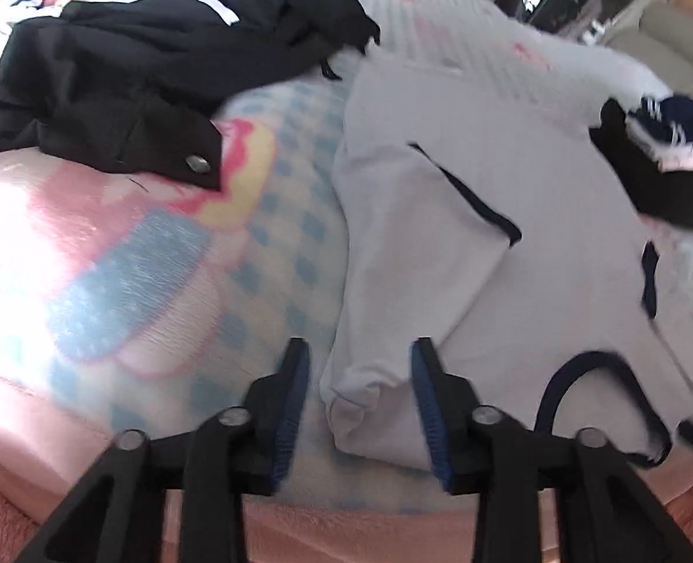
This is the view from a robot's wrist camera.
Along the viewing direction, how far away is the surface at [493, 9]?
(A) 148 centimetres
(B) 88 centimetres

(B)

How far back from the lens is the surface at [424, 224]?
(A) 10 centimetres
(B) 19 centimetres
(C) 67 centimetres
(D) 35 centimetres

(B)

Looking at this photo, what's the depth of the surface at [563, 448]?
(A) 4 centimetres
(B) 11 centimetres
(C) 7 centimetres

(C)

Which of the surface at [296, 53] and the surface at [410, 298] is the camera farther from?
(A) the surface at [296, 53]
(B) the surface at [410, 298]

(A)

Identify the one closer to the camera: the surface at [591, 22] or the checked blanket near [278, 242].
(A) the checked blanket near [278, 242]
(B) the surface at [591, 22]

(A)

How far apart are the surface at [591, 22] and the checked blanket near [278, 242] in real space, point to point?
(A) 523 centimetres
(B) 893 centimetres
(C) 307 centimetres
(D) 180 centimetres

(D)

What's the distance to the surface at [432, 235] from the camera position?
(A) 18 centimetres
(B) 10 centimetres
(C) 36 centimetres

(A)

